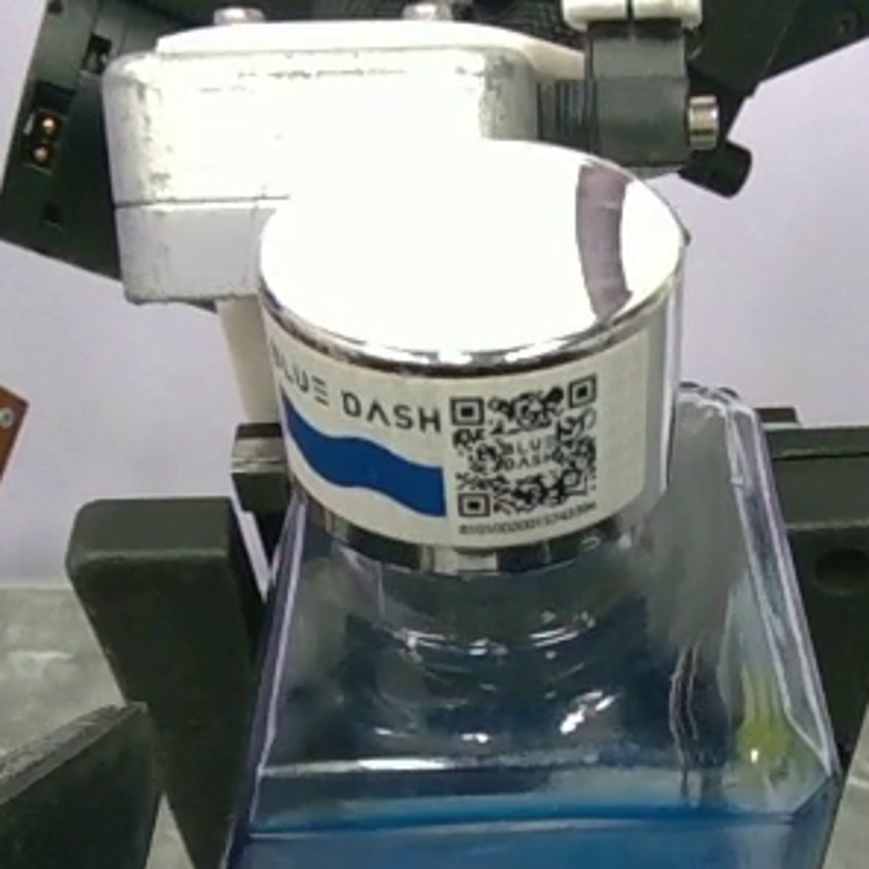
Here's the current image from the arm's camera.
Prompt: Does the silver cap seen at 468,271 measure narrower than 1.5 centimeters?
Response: no

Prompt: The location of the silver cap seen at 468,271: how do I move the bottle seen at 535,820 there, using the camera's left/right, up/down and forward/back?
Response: 0.5 centimeters left, 4.3 centimeters up and 1.4 centimeters back

